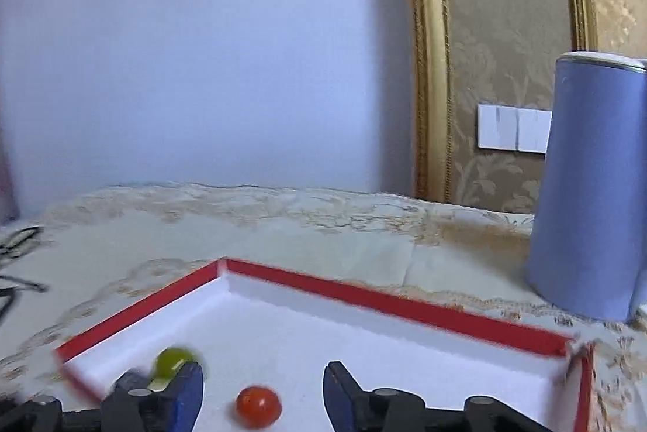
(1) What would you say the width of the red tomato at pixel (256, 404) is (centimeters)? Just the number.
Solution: 2.6
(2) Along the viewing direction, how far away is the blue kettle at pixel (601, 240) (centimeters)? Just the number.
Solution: 28.6
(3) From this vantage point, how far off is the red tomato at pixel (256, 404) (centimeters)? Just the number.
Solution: 24.2
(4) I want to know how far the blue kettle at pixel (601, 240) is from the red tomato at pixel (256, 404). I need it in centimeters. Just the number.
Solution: 30.7
